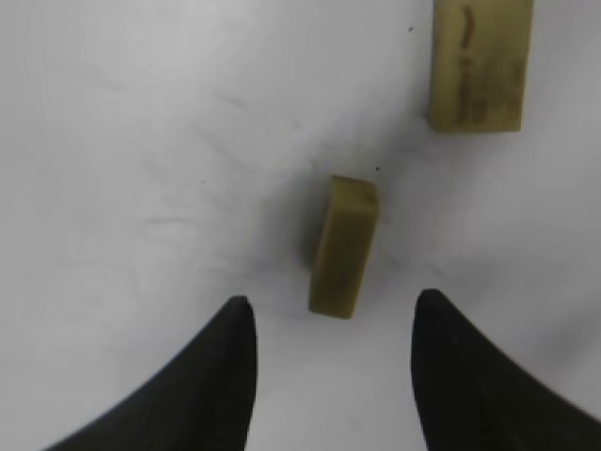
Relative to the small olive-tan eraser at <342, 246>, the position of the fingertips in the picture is lower.
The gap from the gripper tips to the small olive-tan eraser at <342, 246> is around 2.2 centimetres.
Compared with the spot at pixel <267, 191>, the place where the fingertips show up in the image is lower.
